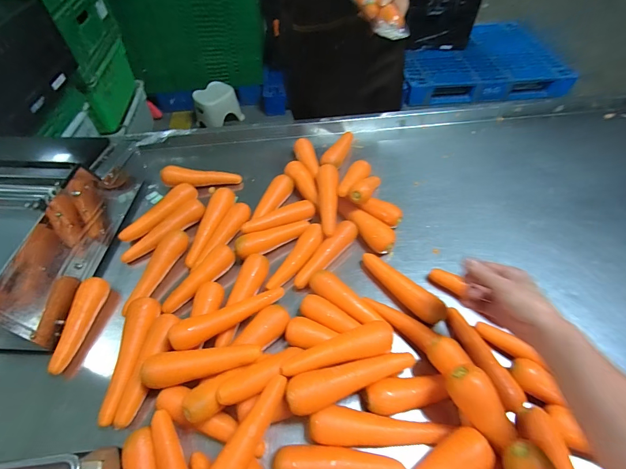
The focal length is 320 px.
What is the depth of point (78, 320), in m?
0.530
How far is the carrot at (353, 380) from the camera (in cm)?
45.1
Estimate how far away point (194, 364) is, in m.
0.459
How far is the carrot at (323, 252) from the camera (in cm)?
62.0
